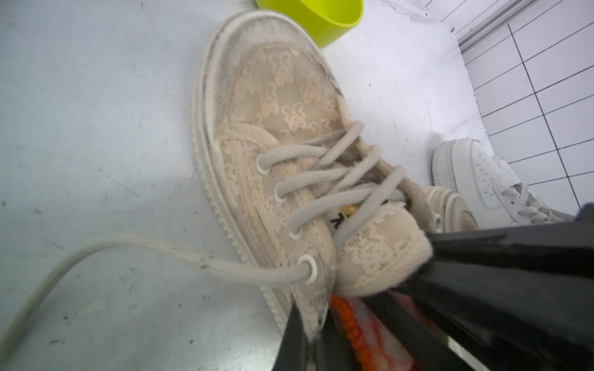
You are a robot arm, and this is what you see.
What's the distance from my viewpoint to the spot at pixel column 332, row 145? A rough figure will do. 4 inches.
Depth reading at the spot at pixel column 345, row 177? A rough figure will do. 4 inches.
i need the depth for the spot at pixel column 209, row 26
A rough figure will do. 6 inches.
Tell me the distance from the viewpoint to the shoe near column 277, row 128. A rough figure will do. 5 inches.
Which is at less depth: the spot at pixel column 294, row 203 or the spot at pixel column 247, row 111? The spot at pixel column 294, row 203.
